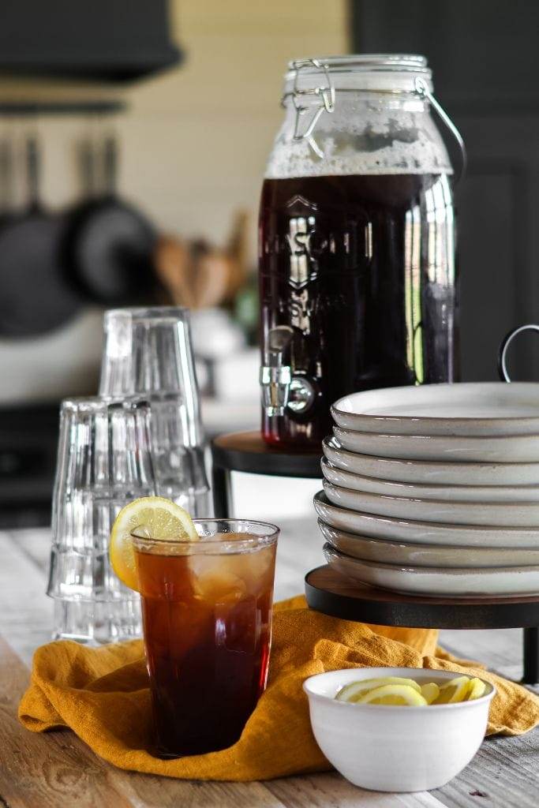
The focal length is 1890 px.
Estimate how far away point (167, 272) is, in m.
3.694
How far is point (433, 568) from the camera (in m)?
1.221
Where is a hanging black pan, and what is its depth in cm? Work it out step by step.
Position in the image: (110, 246)
Endpoints: (105, 140), (116, 304)
Size in the image = sqrt((116 - 105)^2 + (304 - 140)^2) = 164 px
Physical size: about 32.6 cm
Depth = focal length * physical size / size in the image = 1890 * 32.6 / 164 = 375.7 cm
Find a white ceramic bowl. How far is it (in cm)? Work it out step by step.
Position in the image: (395, 732)
Endpoints: (311, 719), (479, 745)
Size in the image = sqrt((479 - 311)^2 + (745 - 719)^2) = 170 px
Physical size: about 10.3 cm
Depth = focal length * physical size / size in the image = 1890 * 10.3 / 170 = 114.5 cm
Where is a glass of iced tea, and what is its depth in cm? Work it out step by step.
Position in the image: (207, 630)
Endpoints: (194, 753), (218, 518)
Size in the image = sqrt((218 - 194)^2 + (753 - 518)^2) = 236 px
Physical size: about 15.2 cm
Depth = focal length * physical size / size in the image = 1890 * 15.2 / 236 = 121.7 cm
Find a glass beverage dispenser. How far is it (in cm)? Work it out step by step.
Position in the image: (353, 242)
Endpoints: (317, 446), (376, 55)
Size in the image = sqrt((376 - 317)^2 + (446 - 55)^2) = 395 px
Physical size: about 30.1 cm
Depth = focal length * physical size / size in the image = 1890 * 30.1 / 395 = 144.0 cm
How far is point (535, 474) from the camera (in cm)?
121.0
